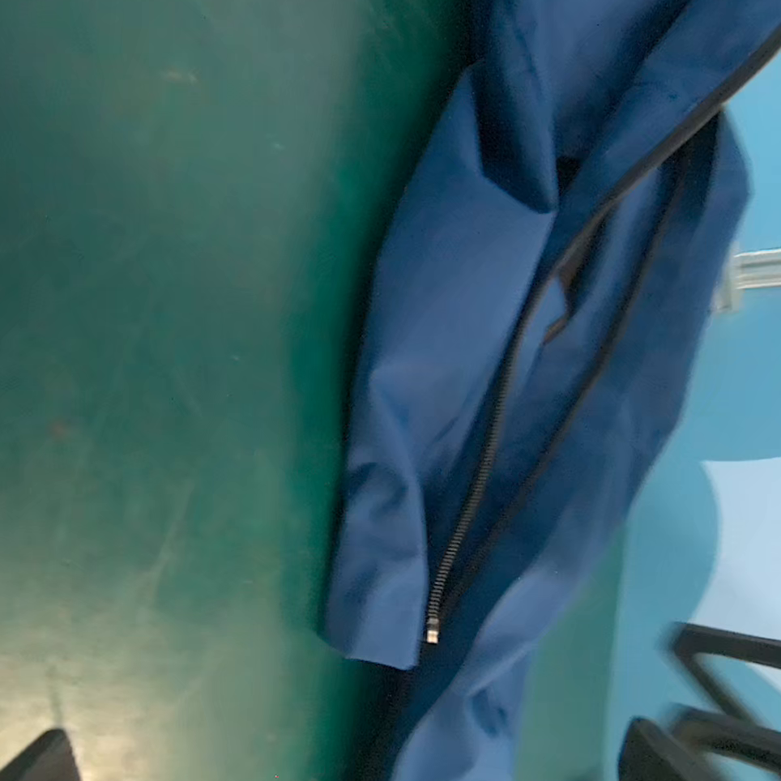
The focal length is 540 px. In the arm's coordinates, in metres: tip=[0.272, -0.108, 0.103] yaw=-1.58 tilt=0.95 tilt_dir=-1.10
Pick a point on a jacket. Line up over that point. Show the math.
Jacket: pixel (547, 301)
Where the gripper would land: (76, 606)
Gap right in the image: about 0.191 m
Gap up in the image: about 0.093 m
Image right, in the arm's axes = (cos(yaw), sin(yaw)) = (cos(-1.58), sin(-1.58)) = (-0.009, -1.000)
Image up, in the arm's axes = (-sin(yaw), cos(yaw)) = (1.000, -0.009)
Move = gap right * image right + gap up * image up = 0.191 * (-0.009, -1.000) + 0.093 * (1.000, -0.009) = (0.091, -0.192) m
New position = tip + move = (0.272, -0.108) + (0.091, -0.192) = (0.363, -0.300) m
Distance to move = sqrt(0.091^2 + (-0.192)^2) = 0.212 m
Lined up before the move (within 0.02 m)? 0.212 >= 0.02, so no
